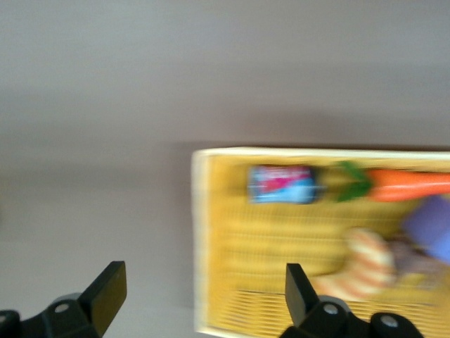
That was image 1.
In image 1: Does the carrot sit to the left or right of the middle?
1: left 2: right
2
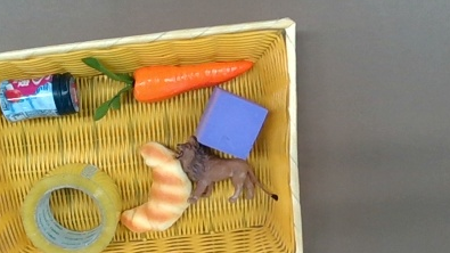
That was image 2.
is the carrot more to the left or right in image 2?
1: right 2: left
2
